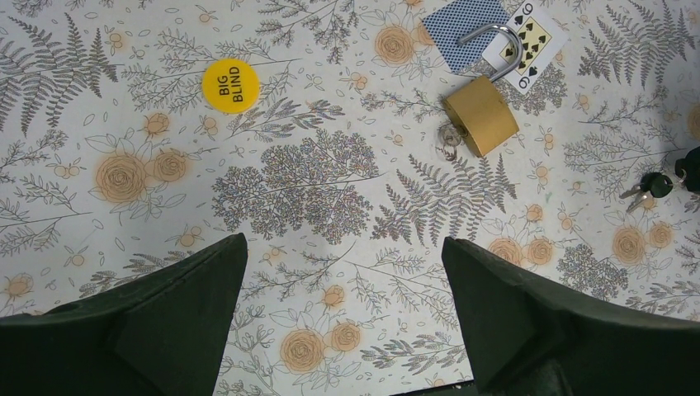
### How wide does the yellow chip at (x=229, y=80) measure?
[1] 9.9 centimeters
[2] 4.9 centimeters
2

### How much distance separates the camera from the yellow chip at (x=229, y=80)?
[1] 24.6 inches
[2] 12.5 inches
2

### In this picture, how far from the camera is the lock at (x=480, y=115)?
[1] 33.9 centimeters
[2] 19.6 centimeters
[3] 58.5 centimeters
1

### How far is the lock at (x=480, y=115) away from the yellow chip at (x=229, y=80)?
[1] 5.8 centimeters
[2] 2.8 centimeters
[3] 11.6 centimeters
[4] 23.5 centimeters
4

